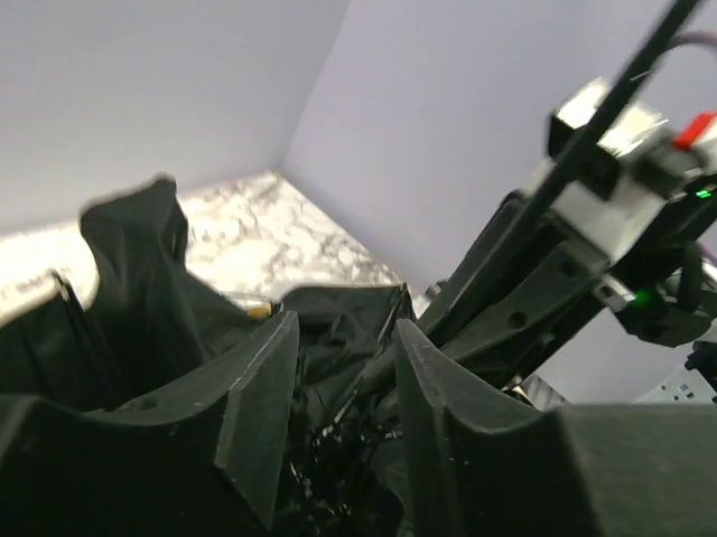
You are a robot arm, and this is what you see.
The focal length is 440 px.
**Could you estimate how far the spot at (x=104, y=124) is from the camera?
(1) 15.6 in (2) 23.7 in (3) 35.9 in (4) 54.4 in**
(2) 23.7 in

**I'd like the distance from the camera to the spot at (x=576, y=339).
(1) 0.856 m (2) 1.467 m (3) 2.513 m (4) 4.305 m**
(1) 0.856 m

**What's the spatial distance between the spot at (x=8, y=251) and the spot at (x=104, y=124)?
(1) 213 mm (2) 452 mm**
(1) 213 mm

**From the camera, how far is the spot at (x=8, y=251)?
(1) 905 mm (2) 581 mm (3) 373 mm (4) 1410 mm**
(2) 581 mm

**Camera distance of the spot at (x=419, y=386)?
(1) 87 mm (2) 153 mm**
(1) 87 mm

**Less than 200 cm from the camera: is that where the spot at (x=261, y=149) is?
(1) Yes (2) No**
(1) Yes

